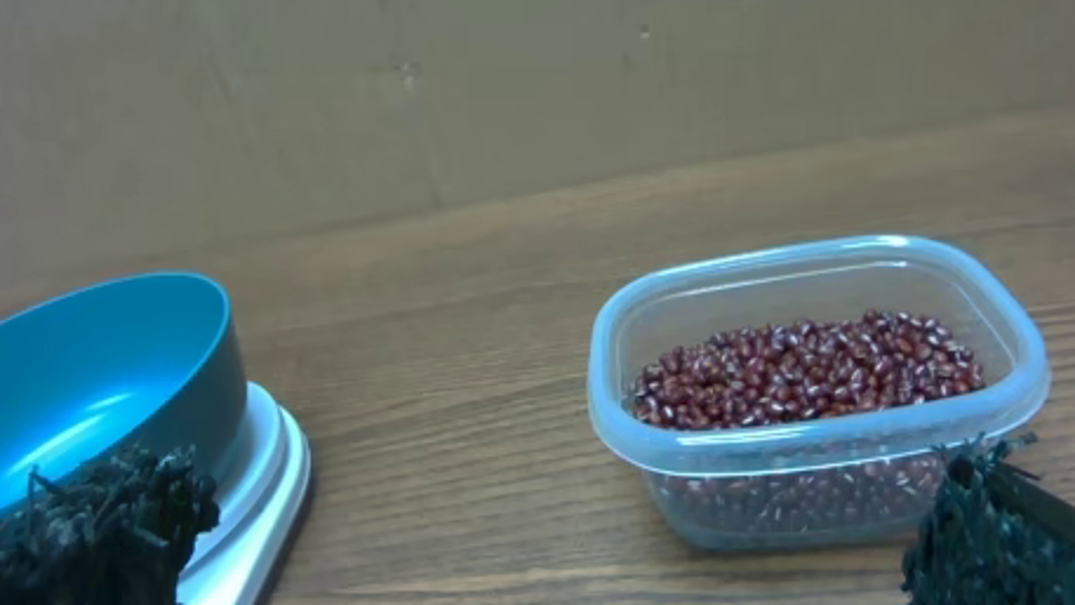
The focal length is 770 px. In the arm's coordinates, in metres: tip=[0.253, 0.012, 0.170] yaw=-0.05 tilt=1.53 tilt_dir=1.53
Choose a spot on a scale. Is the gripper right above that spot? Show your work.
Scale: pixel (262, 490)
Going straight down, the gripper lands: below the image
Error right in the image ≈ -0.169 m
Error up in the image ≈ 0.171 m
Image right, in the arm's axes = (cos(yaw), sin(yaw)) = (cos(-0.05), sin(-0.05)) = (0.999, -0.050)
Image up, in the arm's axes = (-sin(yaw), cos(yaw)) = (0.050, 0.999)
Move = error right * image right + error up * image up = -0.169 * (0.999, -0.050) + 0.171 * (0.050, 0.999) = (-0.160, 0.179) m
Goal = tip + move = (0.253, 0.012) + (-0.160, 0.179) = (0.093, 0.191) m
Length of the move = sqrt((-0.160)^2 + 0.179^2) = 0.240 m
Lined up (within 0.02 m)? 0.240 >= 0.02, so no
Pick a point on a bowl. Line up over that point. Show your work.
Bowl: pixel (822, 481)
Going straight down, the gripper lands: below the image
Error right in the image ≈ 0.058 m
Error up in the image ≈ 0.118 m
Image right, in the arm's axes = (cos(yaw), sin(yaw)) = (cos(-0.05), sin(-0.05)) = (0.999, -0.050)
Image up, in the arm's axes = (-sin(yaw), cos(yaw)) = (0.050, 0.999)
Move = error right * image right + error up * image up = 0.058 * (0.999, -0.050) + 0.118 * (0.050, 0.999) = (0.064, 0.115) m
Goal = tip + move = (0.253, 0.012) + (0.064, 0.115) = (0.317, 0.127) m
Length of the move = sqrt(0.064^2 + 0.115^2) = 0.132 m
Lined up before moving (within 0.02 m)? 0.132 >= 0.02, so no
